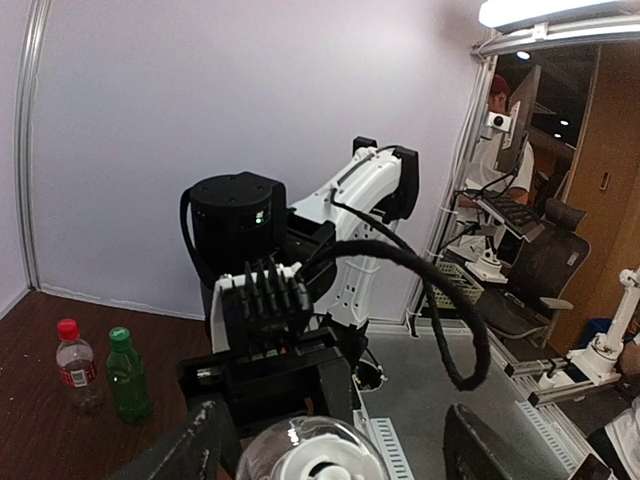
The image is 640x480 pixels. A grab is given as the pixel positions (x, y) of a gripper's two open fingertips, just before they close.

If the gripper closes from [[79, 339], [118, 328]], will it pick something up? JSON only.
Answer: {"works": false, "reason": "finger_hits_object"}

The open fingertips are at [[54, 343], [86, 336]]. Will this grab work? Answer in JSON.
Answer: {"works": true}

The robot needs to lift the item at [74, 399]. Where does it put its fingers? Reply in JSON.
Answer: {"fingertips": [[50, 345], [91, 338]]}

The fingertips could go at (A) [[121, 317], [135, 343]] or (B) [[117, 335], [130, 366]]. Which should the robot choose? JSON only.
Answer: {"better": "B", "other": "finger_hits_object"}

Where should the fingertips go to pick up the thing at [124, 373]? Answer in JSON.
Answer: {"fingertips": [[102, 363], [143, 342]]}

